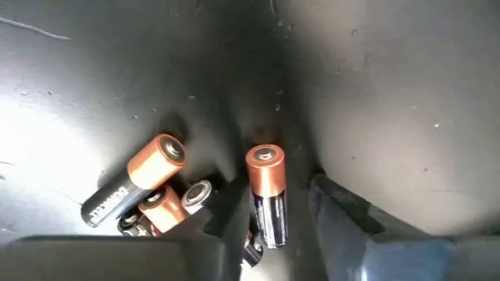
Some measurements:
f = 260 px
Which half of the picture would contain the copper-topped battery at pixel column 160, row 207, left or right, after a flip that keeps the top and bottom edges where they are?
Answer:
Right
If the image is split into two equal columns numbered 0 and 1 from the right, which holds the copper-topped battery at pixel column 160, row 207, column 0 or column 1?
Answer:
Column 1
Would the black-and-copper battery at pixel column 160, row 158 sit on the right once the photo is rotated through 180 degrees?
Answer:
Yes
